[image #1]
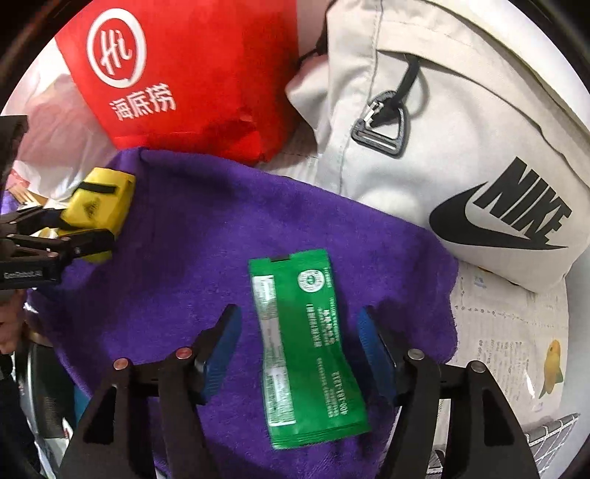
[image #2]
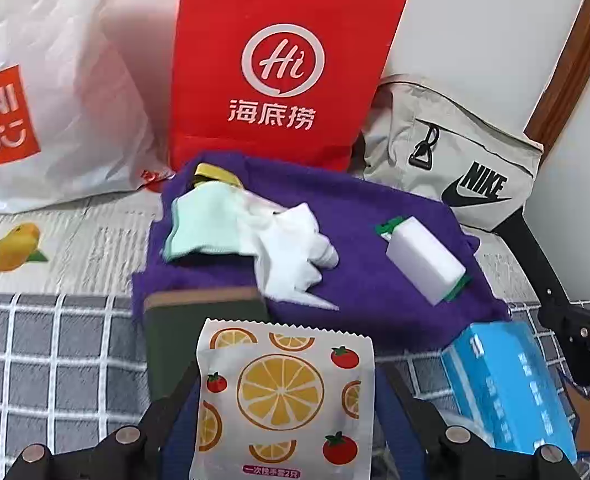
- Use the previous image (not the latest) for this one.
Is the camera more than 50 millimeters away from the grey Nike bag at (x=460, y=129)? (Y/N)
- Y
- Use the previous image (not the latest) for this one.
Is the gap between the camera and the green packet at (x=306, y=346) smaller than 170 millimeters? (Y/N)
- Y
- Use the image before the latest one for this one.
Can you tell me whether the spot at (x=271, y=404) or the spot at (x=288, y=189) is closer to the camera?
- the spot at (x=271, y=404)
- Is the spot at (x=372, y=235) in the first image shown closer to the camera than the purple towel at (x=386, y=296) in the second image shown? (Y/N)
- Y
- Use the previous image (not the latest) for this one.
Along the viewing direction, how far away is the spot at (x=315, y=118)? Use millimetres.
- ~155 millimeters
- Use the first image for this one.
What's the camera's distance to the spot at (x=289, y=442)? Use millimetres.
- ~92 millimeters
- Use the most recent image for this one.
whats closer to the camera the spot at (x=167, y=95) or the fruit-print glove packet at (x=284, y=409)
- the fruit-print glove packet at (x=284, y=409)
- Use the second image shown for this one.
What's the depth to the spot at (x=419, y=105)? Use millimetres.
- ~409 millimeters
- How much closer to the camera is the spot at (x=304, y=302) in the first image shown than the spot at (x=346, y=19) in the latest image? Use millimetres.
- 155 millimeters
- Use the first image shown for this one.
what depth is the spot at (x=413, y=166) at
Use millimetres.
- ~111 millimeters
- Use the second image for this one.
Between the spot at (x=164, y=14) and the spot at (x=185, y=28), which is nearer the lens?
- the spot at (x=185, y=28)
